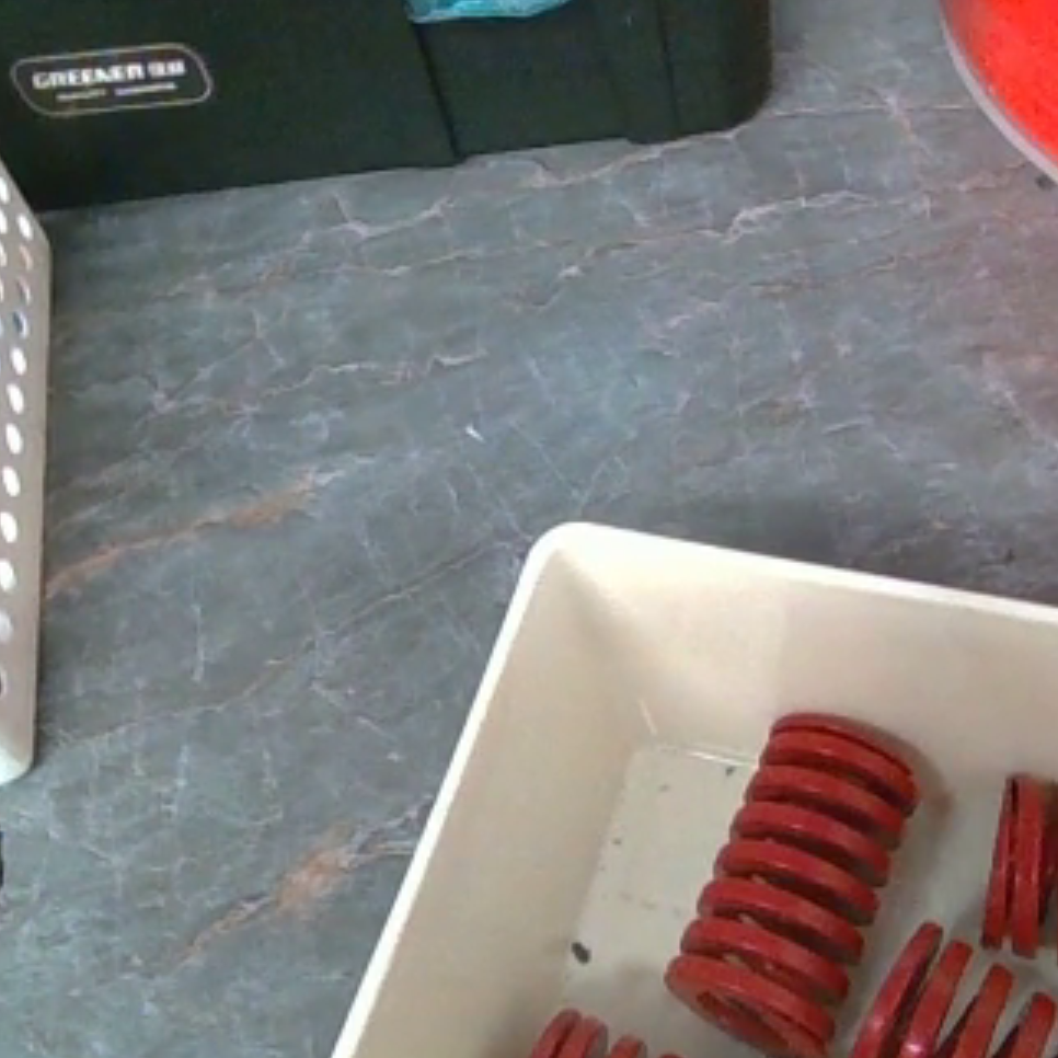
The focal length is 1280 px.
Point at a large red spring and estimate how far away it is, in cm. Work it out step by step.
Position in the image: (773, 941)
Edge pixels: (736, 1037), (870, 730)
Size in the image = sqrt((870 - 736)**2 + (1037 - 730)**2) = 335 px
Actual size ~ 5.7 cm
Depth = focal length * actual size / size in the image = 1280 * 5.7 / 335 = 21.8 cm
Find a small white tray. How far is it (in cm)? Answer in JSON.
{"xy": [648, 655], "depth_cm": 23.9}
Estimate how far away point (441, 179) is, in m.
0.40
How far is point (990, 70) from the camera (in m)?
0.36
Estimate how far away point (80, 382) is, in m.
0.37
